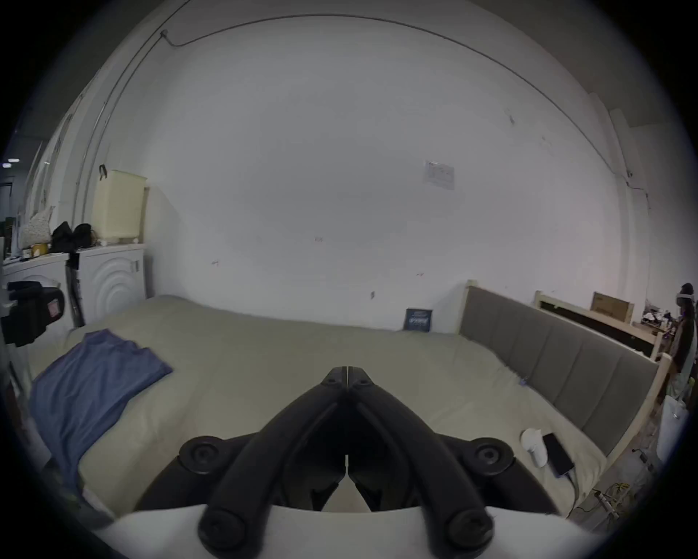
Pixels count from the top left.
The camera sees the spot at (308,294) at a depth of 78.2 cm.
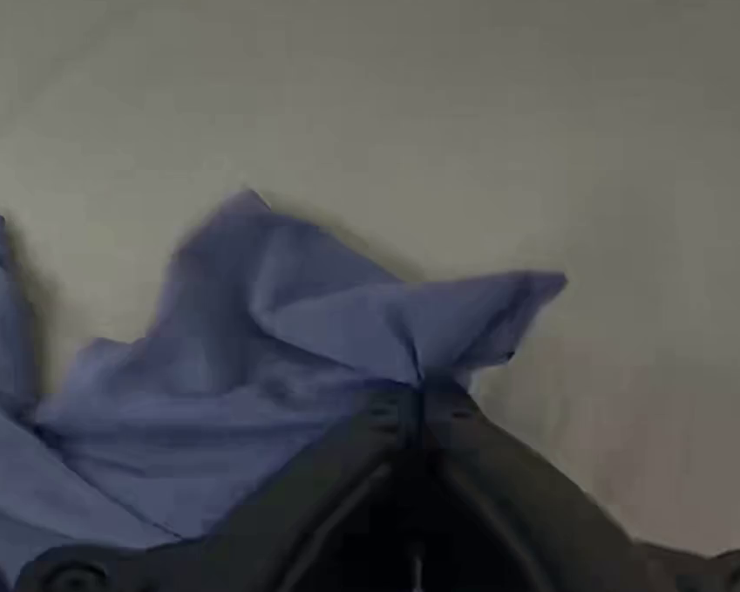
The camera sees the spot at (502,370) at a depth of 18.4 cm.
